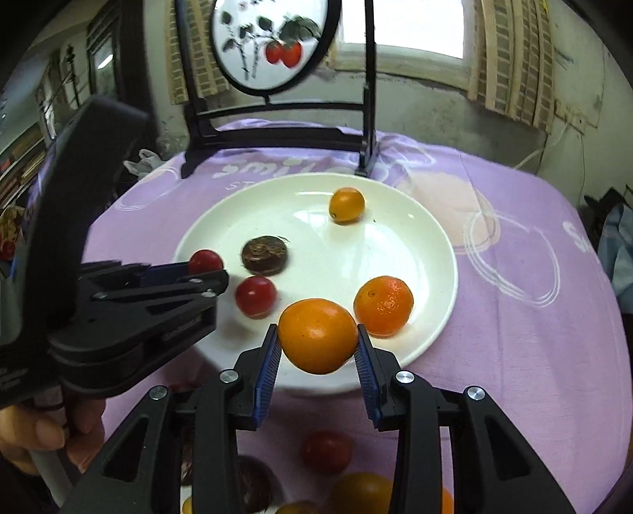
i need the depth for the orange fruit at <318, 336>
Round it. 10 cm.
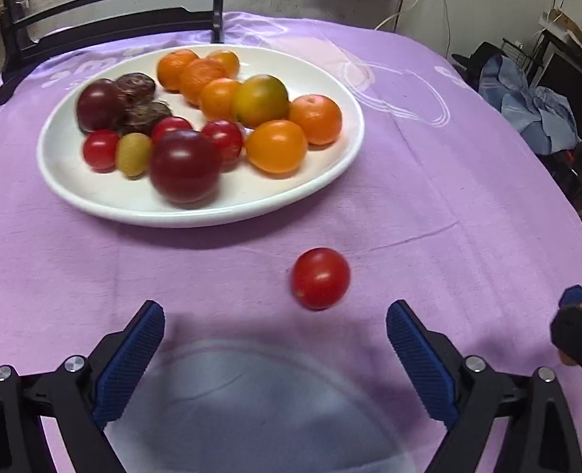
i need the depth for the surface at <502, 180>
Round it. 25 cm.
